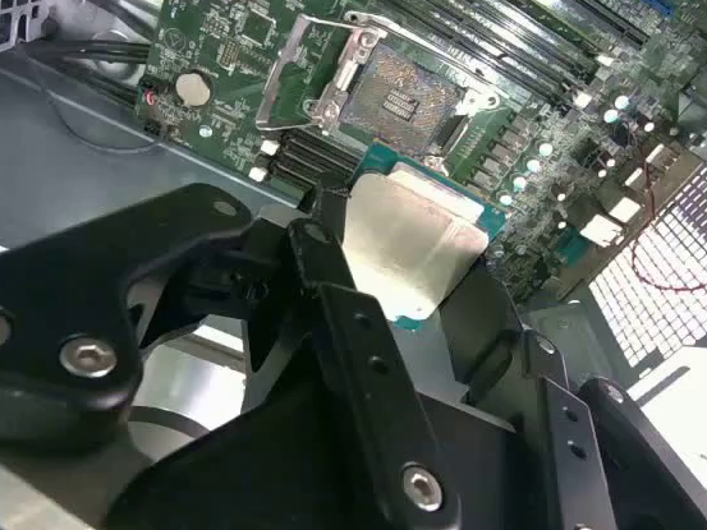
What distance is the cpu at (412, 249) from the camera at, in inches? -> ~5.7 inches
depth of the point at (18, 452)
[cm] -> ~5.7 centimeters
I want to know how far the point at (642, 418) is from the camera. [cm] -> ~10.4 centimeters
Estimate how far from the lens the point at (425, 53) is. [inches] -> ~11.3 inches
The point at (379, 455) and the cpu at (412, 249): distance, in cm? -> ~8.9 centimeters
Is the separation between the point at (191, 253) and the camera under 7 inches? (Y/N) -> Y
